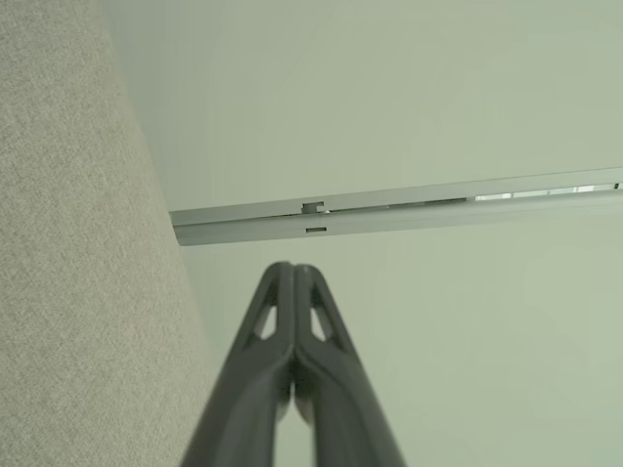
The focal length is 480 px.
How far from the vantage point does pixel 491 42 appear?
0.636 m

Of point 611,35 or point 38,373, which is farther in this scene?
point 611,35

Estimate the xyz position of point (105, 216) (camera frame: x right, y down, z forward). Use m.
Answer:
(-0.116, -0.010, 0.260)

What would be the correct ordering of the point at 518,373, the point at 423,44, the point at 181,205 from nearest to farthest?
the point at 423,44, the point at 181,205, the point at 518,373

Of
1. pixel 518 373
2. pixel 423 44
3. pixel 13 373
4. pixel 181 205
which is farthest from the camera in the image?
pixel 518 373

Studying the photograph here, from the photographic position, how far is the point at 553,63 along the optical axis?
25.73 inches

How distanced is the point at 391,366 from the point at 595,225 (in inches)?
17.06

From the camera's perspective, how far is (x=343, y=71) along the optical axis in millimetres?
651

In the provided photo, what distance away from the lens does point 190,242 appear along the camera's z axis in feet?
2.619

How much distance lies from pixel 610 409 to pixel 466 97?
0.768 m

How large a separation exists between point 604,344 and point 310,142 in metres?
0.679

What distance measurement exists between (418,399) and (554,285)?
0.353 m

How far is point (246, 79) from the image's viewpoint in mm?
652

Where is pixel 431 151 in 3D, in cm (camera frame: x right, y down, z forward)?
(17.3, -11.8, 71.6)

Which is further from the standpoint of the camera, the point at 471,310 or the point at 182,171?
the point at 471,310

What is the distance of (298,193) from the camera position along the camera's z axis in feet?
2.462

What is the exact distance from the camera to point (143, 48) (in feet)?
2.050

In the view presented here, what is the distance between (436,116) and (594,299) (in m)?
0.458

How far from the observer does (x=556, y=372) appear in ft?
3.120

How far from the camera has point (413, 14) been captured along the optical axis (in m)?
0.614

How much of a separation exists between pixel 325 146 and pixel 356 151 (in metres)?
0.047

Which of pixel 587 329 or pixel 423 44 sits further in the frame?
pixel 587 329

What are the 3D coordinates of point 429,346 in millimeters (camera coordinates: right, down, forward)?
(223, 216, 918)
